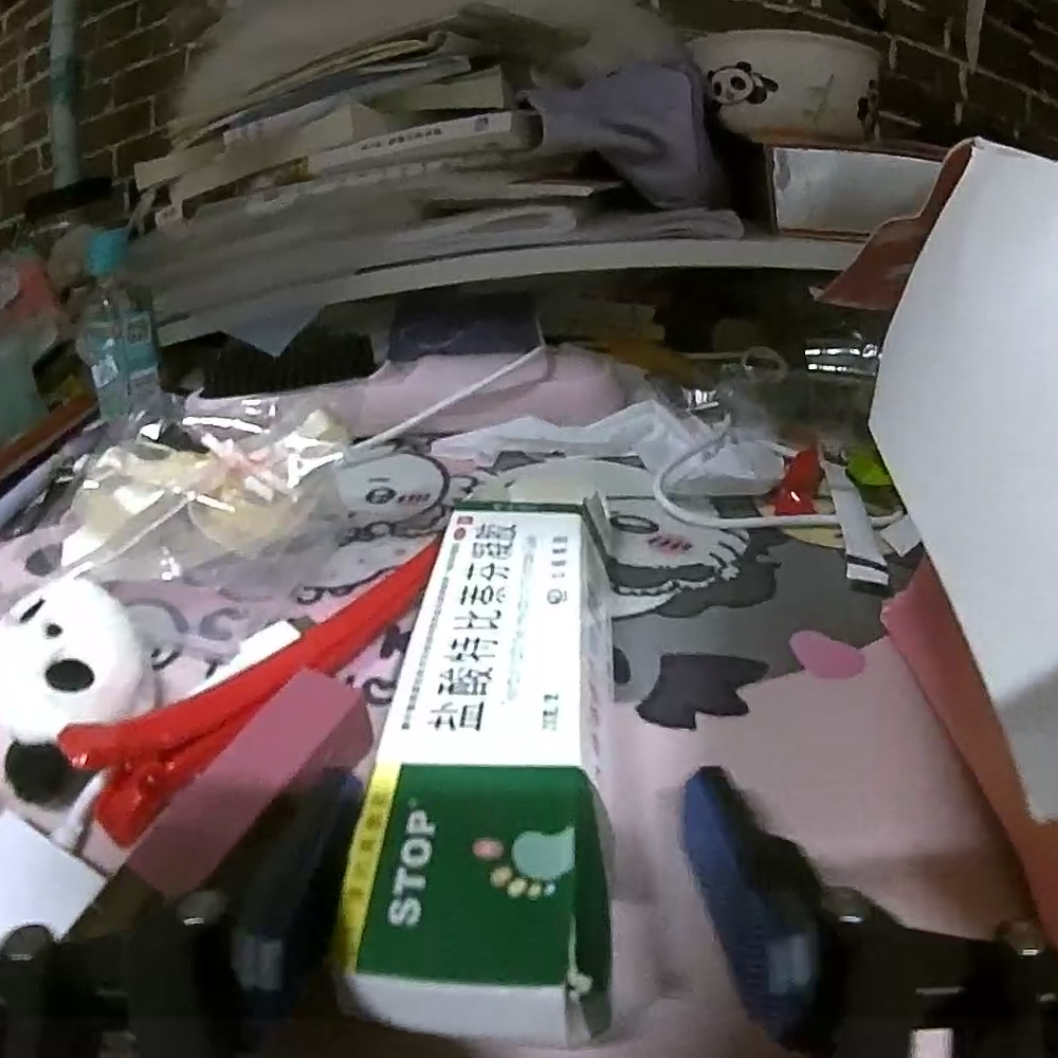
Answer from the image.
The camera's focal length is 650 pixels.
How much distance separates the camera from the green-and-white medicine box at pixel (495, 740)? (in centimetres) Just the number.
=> 11.2
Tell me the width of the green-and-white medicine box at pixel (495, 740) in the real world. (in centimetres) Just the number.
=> 4.0
